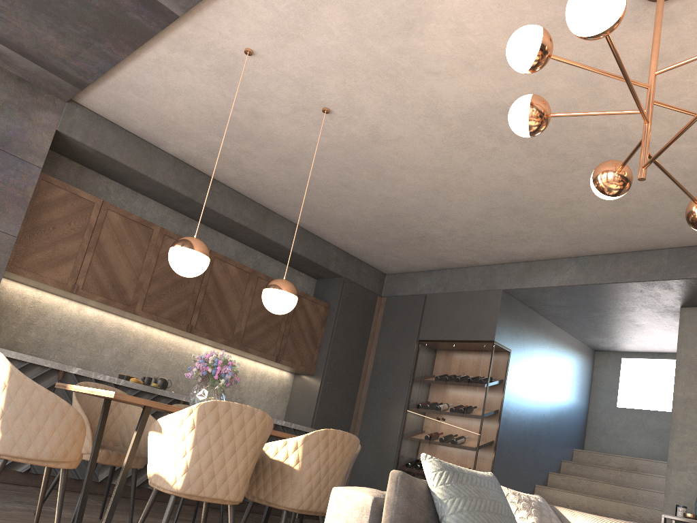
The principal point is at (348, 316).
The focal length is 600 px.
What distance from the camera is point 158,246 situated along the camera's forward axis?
5621 millimetres

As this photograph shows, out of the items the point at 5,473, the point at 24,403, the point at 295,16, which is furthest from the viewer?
the point at 5,473

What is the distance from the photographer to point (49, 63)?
441 cm

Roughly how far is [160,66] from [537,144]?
269cm

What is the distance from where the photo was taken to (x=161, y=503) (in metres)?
5.27

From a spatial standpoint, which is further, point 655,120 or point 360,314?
point 360,314

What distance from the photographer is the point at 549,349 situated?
7058mm

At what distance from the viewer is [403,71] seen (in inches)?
147

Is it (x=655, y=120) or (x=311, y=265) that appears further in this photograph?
(x=311, y=265)

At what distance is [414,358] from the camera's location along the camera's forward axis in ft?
22.6

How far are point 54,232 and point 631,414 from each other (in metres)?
6.67

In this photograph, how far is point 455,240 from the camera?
6114mm

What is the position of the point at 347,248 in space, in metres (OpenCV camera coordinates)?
(-0.01, -0.79, 7.04)

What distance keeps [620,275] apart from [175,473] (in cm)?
445

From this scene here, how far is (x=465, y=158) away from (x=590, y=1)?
2.61m

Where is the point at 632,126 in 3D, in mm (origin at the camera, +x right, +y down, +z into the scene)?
(1783, -1194, 3772)

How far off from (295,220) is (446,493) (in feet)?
15.2

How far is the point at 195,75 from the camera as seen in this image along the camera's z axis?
4.25m

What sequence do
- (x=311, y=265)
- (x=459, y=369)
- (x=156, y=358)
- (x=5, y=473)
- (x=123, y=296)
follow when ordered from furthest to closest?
(x=311, y=265), (x=459, y=369), (x=156, y=358), (x=123, y=296), (x=5, y=473)

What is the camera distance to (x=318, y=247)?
6.84 m

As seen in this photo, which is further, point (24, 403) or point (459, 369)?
point (459, 369)

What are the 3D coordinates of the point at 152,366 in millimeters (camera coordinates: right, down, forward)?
(-1929, 493, 5924)

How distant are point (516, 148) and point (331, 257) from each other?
3.08 meters
